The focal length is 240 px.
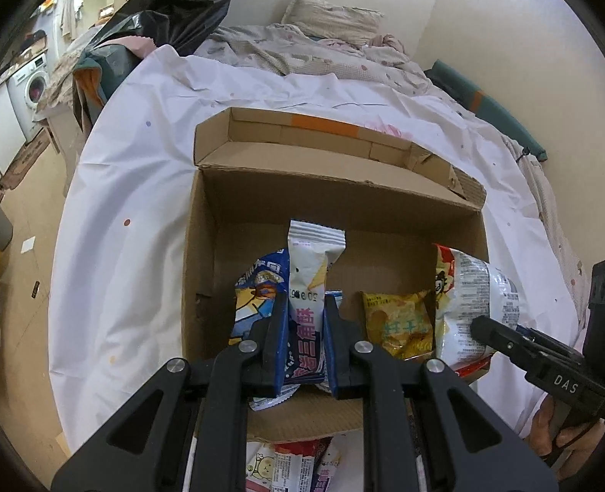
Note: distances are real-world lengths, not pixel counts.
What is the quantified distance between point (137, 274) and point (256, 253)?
143mm

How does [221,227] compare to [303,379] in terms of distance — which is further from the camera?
[221,227]

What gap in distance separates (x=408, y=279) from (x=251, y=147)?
237 millimetres

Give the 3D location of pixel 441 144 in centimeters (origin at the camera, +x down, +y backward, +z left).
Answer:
(-27.4, -51.9, -37.9)

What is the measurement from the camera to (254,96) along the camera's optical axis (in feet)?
1.560

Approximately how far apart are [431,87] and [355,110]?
652 mm

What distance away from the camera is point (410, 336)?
0.210 m

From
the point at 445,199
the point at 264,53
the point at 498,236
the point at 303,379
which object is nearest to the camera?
the point at 303,379

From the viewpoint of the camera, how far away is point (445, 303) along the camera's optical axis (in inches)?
6.10

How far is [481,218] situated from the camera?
0.203 m

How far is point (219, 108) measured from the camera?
1.294 ft

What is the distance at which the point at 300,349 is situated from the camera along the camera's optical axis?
10.9 centimetres

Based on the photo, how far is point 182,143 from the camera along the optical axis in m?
0.328

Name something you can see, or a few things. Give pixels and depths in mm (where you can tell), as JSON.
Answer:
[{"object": "floor", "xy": [30, 241]}, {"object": "open cardboard box", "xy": [263, 195], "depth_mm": 182}, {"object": "yellow snack bag", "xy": [398, 322], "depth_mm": 215}, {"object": "blue snack bag", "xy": [256, 298]}]

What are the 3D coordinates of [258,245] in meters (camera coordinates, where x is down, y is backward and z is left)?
(0.000, -0.239, 0.045)

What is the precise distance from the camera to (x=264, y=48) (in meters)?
0.612

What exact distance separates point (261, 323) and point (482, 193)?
267mm

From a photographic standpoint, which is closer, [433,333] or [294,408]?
[294,408]
